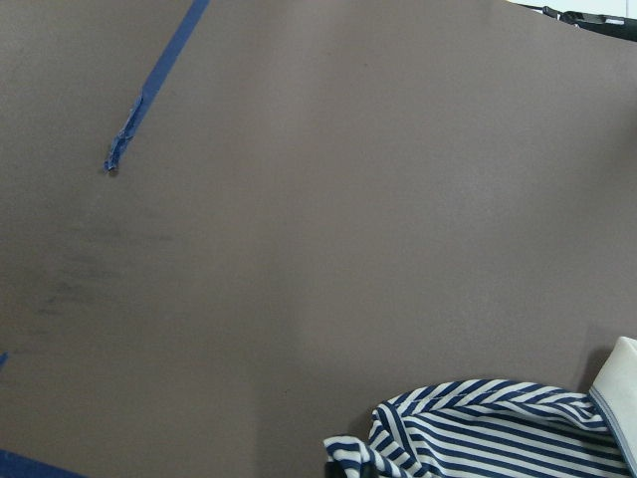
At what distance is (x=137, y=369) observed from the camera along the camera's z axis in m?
0.222

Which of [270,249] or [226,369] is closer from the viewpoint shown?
[226,369]

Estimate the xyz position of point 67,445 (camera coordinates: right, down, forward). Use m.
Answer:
(-0.112, 0.091, 0.205)

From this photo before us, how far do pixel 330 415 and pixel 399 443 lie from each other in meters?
0.035

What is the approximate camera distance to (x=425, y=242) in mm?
274

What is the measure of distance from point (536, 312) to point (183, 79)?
0.256 m

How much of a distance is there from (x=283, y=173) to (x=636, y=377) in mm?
225

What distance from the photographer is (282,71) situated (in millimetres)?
306

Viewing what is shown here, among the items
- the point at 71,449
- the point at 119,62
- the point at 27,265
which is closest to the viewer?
the point at 71,449

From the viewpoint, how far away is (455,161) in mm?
301

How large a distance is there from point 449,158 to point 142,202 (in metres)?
0.190

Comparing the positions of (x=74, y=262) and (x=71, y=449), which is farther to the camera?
(x=74, y=262)

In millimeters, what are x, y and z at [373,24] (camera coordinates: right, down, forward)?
(40, -158, 336)

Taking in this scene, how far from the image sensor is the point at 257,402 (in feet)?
0.737

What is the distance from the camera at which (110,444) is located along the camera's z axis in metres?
0.208

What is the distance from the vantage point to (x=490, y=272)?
273 mm

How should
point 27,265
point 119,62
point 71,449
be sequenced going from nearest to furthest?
point 71,449
point 27,265
point 119,62

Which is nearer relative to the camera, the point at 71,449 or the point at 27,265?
the point at 71,449

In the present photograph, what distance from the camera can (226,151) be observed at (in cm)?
27.5

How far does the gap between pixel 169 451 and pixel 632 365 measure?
0.243 meters

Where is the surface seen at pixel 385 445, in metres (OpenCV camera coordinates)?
(0.031, 0.095, 0.216)

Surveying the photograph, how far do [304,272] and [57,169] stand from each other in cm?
14.7

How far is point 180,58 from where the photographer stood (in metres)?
0.296
